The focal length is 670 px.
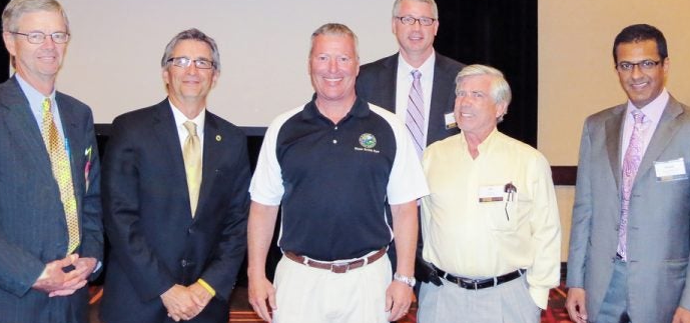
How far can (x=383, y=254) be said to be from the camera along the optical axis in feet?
8.45

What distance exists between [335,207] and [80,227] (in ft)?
3.08

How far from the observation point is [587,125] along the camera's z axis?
9.44 ft

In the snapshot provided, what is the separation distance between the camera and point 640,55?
2618 millimetres

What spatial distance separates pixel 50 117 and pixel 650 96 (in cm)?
228

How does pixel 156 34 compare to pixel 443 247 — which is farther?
pixel 156 34

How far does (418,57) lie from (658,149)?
1.13 meters

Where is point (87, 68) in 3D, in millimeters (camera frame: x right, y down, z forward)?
(-2212, -800, 5730)

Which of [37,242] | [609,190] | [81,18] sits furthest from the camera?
[81,18]

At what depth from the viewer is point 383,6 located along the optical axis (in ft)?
19.0

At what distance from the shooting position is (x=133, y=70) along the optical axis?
226 inches

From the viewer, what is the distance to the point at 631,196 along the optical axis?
2.62 metres

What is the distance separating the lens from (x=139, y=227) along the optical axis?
2.50m

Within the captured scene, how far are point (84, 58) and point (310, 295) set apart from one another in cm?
411

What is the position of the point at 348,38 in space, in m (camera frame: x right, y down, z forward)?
(0.01, -0.46, 2.50)

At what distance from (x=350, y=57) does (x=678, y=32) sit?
16.6ft

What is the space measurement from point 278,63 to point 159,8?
1.12 meters

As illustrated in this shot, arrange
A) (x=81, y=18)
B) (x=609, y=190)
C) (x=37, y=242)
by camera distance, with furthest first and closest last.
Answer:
(x=81, y=18) → (x=609, y=190) → (x=37, y=242)

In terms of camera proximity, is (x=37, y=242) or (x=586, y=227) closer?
(x=37, y=242)

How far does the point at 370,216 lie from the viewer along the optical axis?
2485mm

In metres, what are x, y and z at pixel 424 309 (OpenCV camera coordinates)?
(0.31, 0.59, 2.64)

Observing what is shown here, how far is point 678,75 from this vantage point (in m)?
6.39

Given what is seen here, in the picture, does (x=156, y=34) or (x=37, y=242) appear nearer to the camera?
(x=37, y=242)
